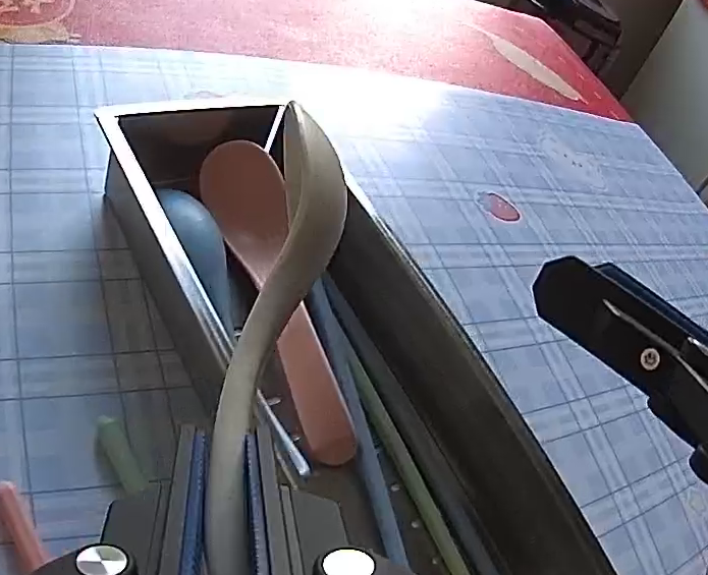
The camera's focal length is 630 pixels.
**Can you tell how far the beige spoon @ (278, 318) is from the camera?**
about 134 millimeters

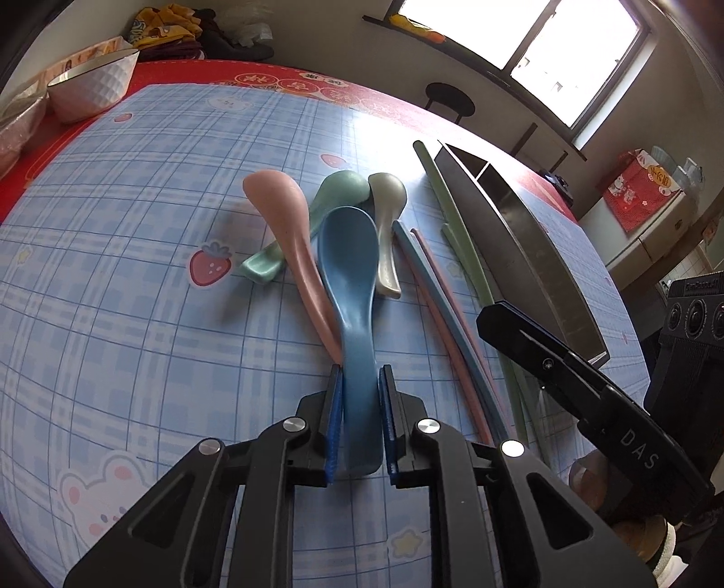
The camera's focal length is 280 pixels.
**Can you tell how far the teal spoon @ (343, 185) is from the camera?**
about 188 millimeters

